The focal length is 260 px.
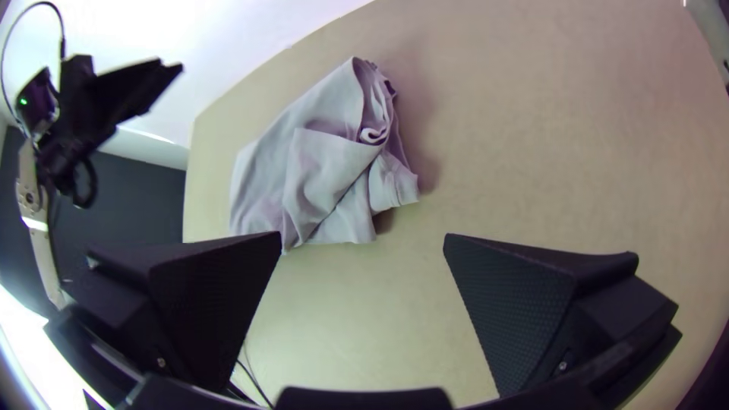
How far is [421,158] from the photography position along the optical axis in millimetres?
267

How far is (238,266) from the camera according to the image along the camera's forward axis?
0.238 ft

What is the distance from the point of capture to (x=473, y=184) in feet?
0.754

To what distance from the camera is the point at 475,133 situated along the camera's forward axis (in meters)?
0.236

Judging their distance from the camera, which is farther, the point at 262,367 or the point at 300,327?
the point at 262,367

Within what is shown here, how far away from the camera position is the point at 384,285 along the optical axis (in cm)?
26.2

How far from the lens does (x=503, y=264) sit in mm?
65

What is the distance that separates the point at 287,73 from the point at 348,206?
0.301 metres

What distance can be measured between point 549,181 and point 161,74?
1.291ft

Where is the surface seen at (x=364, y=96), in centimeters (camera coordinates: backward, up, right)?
(-25.9, 7.9, 0.1)

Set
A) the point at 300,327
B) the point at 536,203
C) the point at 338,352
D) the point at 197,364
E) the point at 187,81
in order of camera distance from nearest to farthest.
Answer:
the point at 197,364, the point at 536,203, the point at 338,352, the point at 300,327, the point at 187,81

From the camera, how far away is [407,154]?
276 millimetres

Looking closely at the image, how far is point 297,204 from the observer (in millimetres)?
292

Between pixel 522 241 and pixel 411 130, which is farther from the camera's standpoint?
pixel 411 130

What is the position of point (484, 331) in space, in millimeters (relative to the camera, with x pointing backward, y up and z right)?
(-71, -55, 42)

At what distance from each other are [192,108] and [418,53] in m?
0.751

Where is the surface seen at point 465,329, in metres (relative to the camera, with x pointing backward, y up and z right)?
(-0.203, -0.149, 0.097)

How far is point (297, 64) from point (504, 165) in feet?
1.239

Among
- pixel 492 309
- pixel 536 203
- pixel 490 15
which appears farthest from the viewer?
pixel 490 15

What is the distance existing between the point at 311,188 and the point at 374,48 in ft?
0.678

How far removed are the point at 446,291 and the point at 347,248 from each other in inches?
4.99

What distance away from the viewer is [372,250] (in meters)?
0.279

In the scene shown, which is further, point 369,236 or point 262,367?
point 262,367
